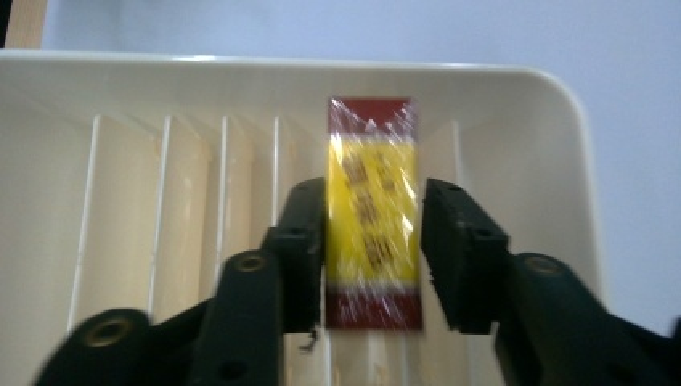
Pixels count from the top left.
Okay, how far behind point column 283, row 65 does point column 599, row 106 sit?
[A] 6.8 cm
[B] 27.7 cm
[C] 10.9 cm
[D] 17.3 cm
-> C
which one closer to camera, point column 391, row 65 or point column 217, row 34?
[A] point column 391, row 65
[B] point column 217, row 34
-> A
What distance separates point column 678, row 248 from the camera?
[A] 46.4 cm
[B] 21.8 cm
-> B
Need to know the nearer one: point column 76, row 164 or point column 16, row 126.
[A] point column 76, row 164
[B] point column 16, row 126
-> B
